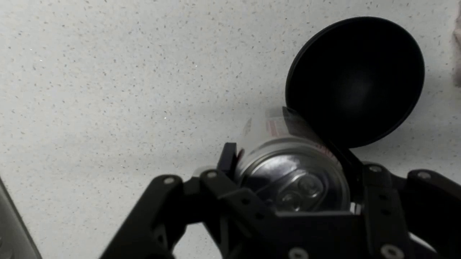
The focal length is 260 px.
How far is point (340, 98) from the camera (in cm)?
27.9
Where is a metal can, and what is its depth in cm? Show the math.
Position in the image: (289, 167)
Opposite edges: (238, 159), (336, 158)
Size in the image = sqrt((336 - 238)^2 + (159 - 158)^2) = 98 px
True size: about 5.1 cm
Depth = focal length * true size / size in the image = 260 * 5.1 / 98 = 13.5 cm
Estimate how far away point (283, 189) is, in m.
0.136
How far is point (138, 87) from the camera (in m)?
0.308
